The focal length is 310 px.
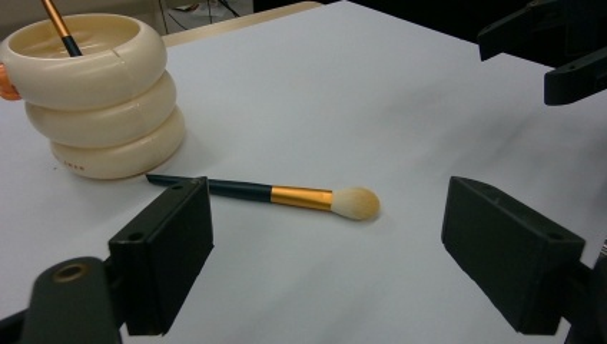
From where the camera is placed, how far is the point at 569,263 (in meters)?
0.065

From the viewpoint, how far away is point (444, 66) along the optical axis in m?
0.431

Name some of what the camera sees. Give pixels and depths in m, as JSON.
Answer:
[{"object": "makeup brush", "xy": [287, 195], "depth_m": 0.234}]

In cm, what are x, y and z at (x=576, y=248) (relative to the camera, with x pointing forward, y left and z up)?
(6.4, -5.6, -1.6)

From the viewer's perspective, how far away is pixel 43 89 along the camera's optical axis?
188mm

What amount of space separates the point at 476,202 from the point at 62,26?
287mm

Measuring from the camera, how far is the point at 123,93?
0.673 ft

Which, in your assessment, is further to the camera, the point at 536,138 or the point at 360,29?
the point at 360,29

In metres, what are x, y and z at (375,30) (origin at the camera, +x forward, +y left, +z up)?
(0.517, -0.121, 0.236)

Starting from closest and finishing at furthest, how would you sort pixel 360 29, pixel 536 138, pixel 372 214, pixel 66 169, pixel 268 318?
1. pixel 268 318
2. pixel 372 214
3. pixel 66 169
4. pixel 536 138
5. pixel 360 29

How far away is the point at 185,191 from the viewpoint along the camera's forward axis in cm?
8.6

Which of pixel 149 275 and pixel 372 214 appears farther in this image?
pixel 372 214

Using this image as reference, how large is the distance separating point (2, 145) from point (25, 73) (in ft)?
0.449

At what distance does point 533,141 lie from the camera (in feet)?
1.043

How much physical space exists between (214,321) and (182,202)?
12.4 cm

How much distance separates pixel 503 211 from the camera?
76 millimetres

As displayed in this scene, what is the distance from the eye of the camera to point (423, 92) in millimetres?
377

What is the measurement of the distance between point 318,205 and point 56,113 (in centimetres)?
18.7
